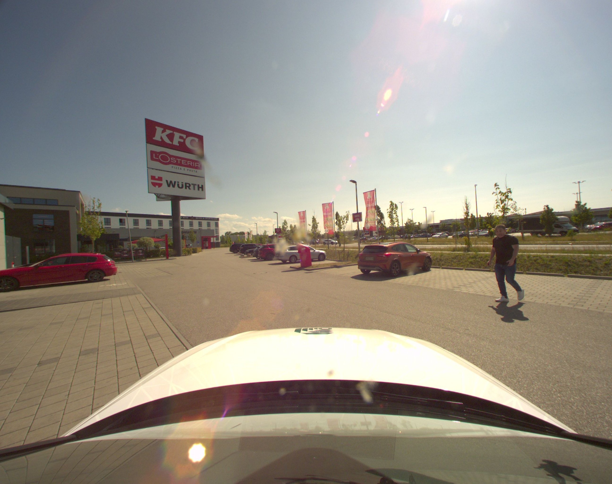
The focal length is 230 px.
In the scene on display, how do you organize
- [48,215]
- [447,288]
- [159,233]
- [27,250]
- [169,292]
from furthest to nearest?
[159,233] → [48,215] → [27,250] → [169,292] → [447,288]

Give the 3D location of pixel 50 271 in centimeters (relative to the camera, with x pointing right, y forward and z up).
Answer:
(-1180, 1042, -137)

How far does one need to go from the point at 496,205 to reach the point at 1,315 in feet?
67.4

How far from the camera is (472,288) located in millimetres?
7011

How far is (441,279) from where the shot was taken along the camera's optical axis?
28.6 ft

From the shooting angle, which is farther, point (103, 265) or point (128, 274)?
point (128, 274)

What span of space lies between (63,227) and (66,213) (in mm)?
1675

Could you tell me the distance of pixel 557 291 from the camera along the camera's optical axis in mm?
6239

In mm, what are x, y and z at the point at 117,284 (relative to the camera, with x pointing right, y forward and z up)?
(-8781, 10442, -1986)

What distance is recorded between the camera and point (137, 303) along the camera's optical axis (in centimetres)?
656

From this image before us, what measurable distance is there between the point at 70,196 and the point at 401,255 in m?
42.2

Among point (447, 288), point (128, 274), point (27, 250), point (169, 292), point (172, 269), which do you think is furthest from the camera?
point (27, 250)

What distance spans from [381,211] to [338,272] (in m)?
22.6

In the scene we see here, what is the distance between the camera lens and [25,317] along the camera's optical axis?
17.6 ft

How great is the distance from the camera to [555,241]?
28.1 metres

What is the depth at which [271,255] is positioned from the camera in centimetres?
2271

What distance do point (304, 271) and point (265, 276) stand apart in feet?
7.95

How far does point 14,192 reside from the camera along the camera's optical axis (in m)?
27.6

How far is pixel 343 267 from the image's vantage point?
14354 millimetres

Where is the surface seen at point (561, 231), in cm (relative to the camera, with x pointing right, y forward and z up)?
(4022, 3662, 146)

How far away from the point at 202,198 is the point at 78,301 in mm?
33548

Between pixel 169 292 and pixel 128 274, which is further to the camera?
pixel 128 274

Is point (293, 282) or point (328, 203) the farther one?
point (328, 203)
